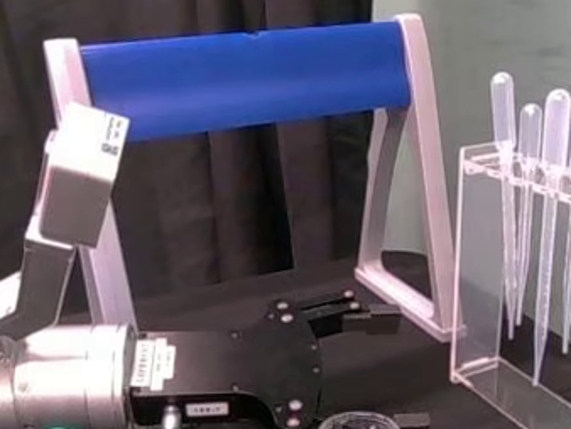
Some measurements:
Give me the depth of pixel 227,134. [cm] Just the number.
99.8
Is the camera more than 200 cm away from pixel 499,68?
no
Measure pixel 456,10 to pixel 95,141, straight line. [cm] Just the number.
101.0
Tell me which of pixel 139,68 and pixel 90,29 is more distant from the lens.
pixel 90,29
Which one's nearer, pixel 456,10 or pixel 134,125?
pixel 134,125
